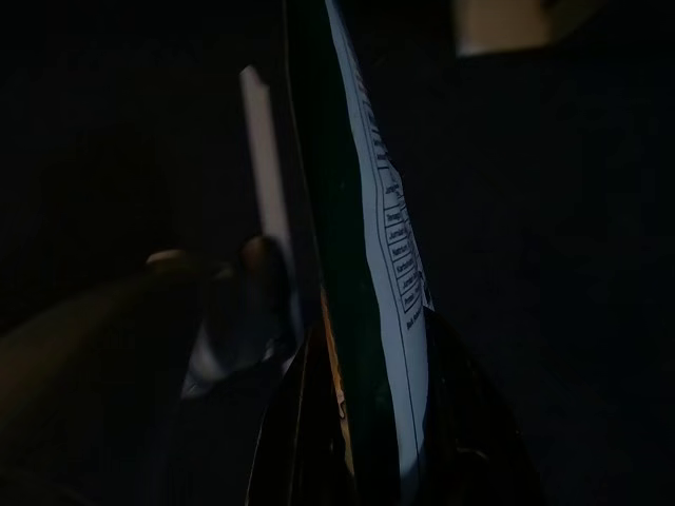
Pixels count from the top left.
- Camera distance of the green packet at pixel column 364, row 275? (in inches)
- 2.7 inches or so.
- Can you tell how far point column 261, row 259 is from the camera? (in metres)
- Estimated at 0.580 metres.
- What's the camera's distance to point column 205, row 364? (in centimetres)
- About 27.5 centimetres.
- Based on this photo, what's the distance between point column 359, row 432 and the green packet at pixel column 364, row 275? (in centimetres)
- Just about 2.4 centimetres.
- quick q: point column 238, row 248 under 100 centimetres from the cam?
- Yes
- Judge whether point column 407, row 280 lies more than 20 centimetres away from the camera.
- No
